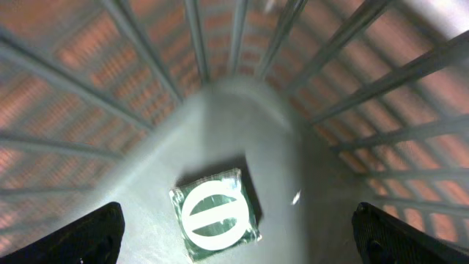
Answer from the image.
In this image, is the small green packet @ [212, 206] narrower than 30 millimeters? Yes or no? no
